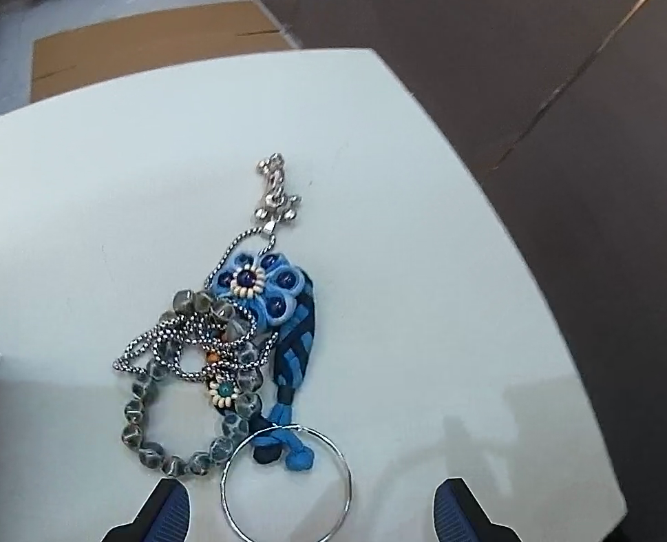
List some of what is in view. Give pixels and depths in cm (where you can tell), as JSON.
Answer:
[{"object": "grey bead bracelet", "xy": [162, 439]}, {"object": "large silver ring", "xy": [286, 490]}, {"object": "silver ball chain", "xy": [175, 342]}, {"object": "white table", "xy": [45, 225], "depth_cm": 16.9}, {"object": "blue knotted flower charm", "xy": [268, 294], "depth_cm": 16.5}]

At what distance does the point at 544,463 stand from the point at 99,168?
271 millimetres

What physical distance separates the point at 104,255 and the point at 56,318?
1.41 inches

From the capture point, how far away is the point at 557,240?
22.16 inches

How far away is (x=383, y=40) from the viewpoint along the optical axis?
0.774 metres

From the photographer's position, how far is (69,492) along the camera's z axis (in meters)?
0.119

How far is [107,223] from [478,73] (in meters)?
0.626

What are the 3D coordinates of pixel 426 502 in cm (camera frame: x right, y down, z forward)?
(4.1, 9.4, 15.4)

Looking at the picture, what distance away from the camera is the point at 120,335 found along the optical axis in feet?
0.512

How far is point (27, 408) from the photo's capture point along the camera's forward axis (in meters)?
0.130

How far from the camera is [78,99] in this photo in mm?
213

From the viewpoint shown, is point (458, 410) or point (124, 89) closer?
point (458, 410)

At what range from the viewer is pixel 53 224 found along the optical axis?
0.171 meters

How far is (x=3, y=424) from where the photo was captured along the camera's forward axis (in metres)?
0.123

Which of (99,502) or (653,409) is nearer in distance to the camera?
(99,502)

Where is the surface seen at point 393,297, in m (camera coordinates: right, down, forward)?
(0.028, 0.012, 0.198)

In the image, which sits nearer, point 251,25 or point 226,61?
point 226,61

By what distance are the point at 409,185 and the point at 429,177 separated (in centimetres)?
1.7
